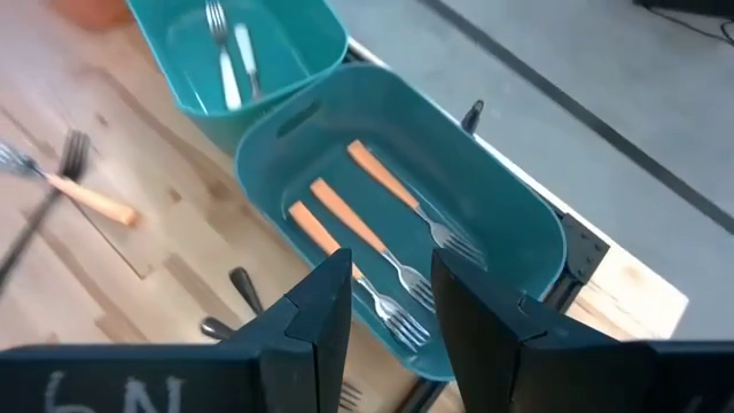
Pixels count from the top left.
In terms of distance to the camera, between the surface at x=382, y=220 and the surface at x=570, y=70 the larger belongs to the surface at x=570, y=70.
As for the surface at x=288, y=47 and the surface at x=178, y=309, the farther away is the surface at x=288, y=47.
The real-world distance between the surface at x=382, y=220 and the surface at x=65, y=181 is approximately 36.3 centimeters.
